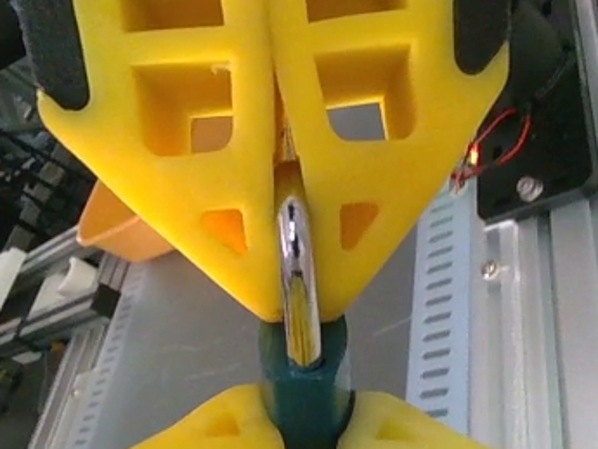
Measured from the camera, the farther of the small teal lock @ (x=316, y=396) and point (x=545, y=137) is point (x=545, y=137).
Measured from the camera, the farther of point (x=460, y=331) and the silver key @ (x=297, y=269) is point (x=460, y=331).
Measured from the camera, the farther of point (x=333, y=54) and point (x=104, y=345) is point (x=104, y=345).
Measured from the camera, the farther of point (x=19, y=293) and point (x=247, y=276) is point (x=19, y=293).
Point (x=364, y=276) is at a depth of 0.082 m.
